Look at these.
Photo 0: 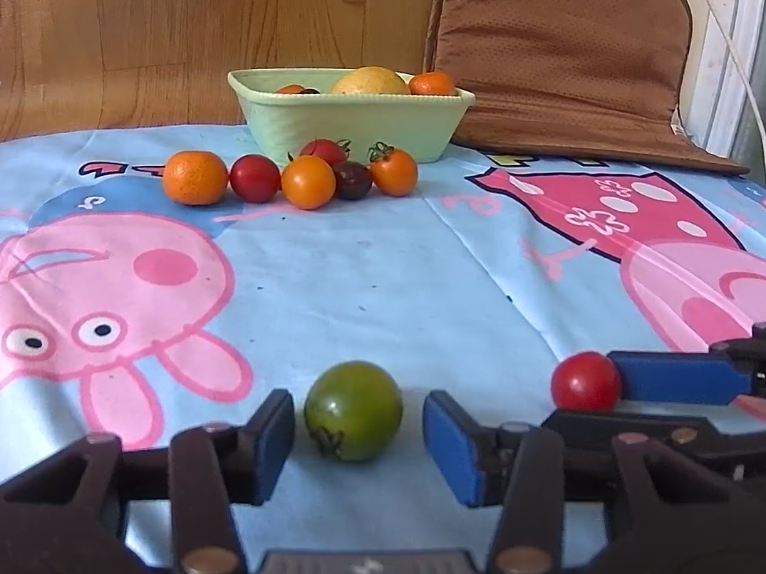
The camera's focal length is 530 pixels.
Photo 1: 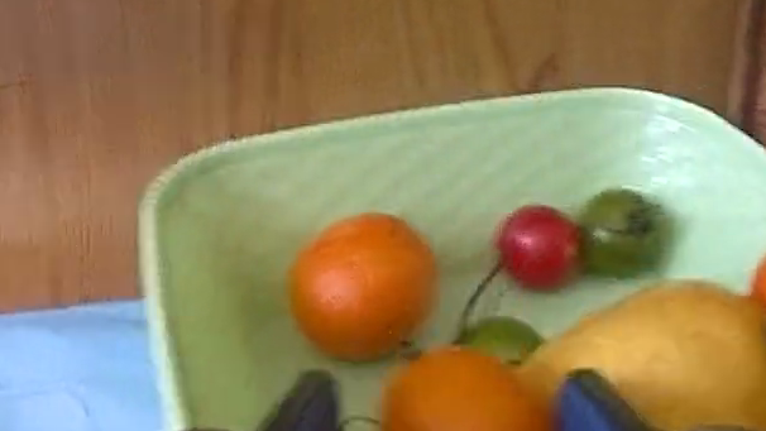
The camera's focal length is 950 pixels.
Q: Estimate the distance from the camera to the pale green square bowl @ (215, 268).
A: About 24.5 centimeters.
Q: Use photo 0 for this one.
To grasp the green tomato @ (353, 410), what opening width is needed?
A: About 2.8 centimeters.
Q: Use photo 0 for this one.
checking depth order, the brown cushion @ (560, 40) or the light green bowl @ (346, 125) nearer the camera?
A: The light green bowl.
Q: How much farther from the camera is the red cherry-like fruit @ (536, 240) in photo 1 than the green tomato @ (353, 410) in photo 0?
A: 13.8 centimeters.
